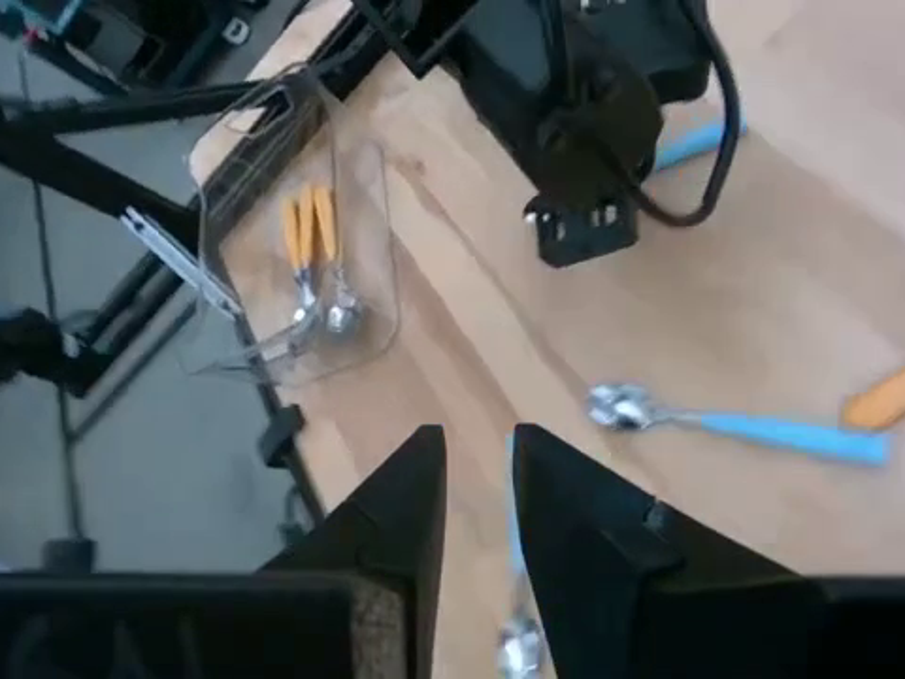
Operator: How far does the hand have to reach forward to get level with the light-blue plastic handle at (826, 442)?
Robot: 18.2 centimeters or so.
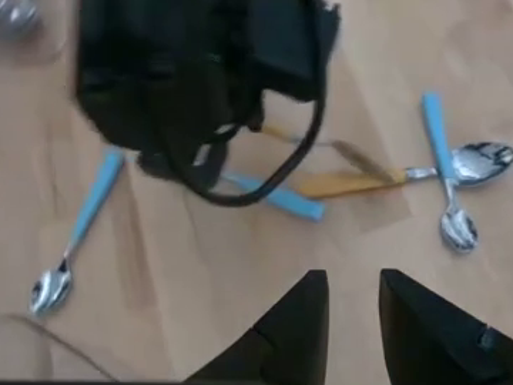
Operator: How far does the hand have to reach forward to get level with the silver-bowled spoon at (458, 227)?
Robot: 26.8 centimeters or so.
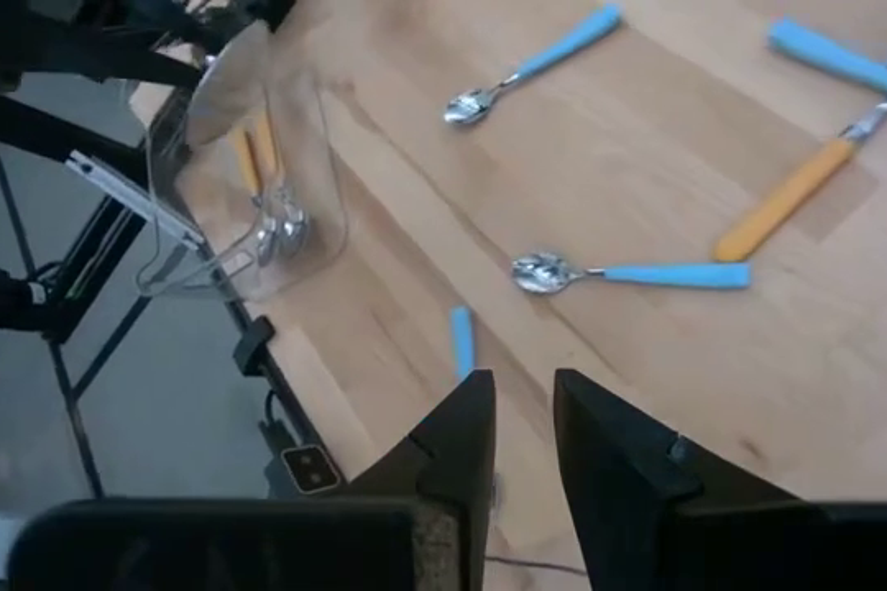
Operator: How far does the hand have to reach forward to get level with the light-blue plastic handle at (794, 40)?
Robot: 26.5 centimeters or so.
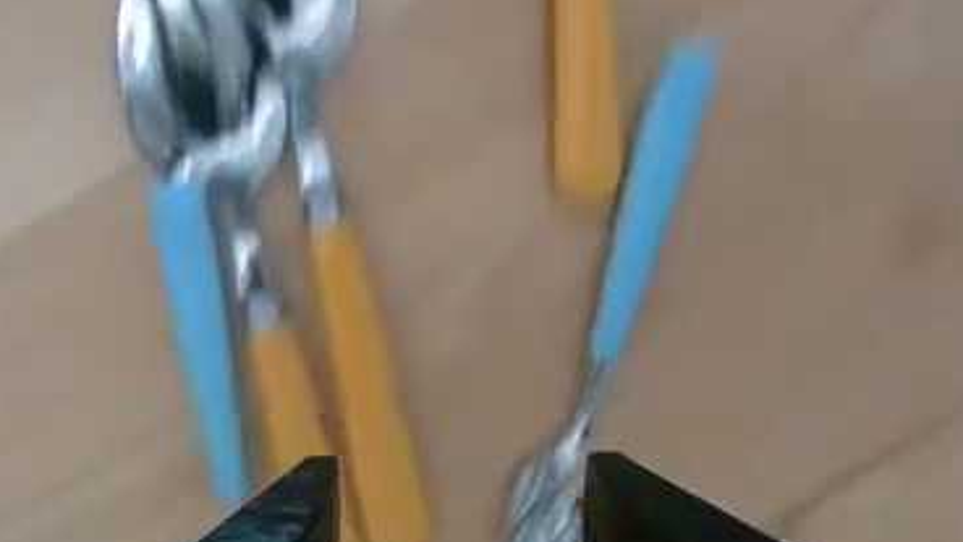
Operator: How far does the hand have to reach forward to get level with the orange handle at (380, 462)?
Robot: 11.5 centimeters or so.
